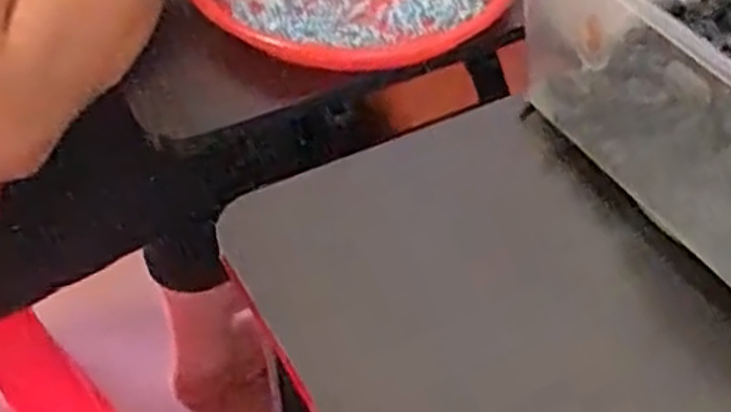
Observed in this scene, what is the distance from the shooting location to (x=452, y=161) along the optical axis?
55.5 centimetres

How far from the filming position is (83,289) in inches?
49.41

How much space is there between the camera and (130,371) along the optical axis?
4.392 ft

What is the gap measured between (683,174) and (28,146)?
392mm

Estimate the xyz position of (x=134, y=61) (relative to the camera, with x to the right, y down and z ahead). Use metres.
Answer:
(-0.152, -0.097, 0.603)

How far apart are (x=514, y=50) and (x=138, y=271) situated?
73.1cm

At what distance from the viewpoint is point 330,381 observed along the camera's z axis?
0.61m

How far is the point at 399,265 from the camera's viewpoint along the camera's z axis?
58.0 centimetres

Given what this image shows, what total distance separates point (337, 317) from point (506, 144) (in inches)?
6.52

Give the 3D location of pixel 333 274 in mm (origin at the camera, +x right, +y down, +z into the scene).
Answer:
(-20, 45, 581)

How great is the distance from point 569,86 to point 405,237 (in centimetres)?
14.6

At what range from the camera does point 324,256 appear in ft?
1.89

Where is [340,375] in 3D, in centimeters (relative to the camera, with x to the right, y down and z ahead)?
(-1.6, 11.7, 61.0)

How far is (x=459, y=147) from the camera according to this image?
21.77 inches

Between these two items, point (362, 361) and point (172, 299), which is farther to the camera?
point (172, 299)

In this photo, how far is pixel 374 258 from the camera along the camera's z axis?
0.58 metres

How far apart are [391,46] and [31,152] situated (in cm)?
23.9

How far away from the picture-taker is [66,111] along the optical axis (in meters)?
0.56

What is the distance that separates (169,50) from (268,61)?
0.07 metres
